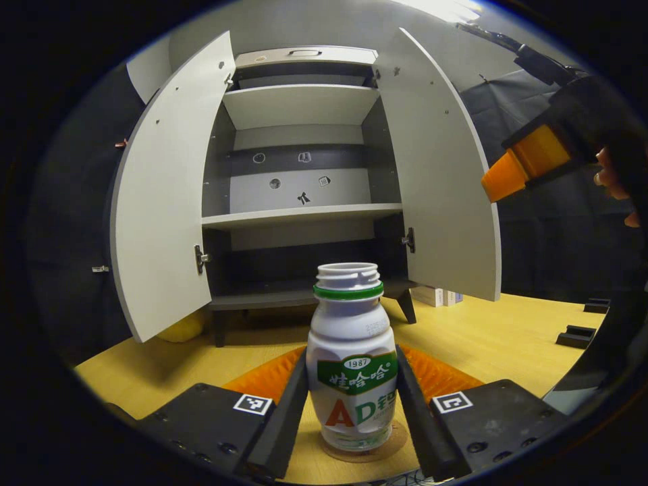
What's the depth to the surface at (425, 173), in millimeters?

372 mm.

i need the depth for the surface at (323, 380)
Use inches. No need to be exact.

4 in.

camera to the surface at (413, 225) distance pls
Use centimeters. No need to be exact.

45 cm.

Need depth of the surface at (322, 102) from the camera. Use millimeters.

587 mm.

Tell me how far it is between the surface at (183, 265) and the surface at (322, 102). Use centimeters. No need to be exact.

68 cm.

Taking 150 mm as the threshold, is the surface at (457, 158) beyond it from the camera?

Yes.

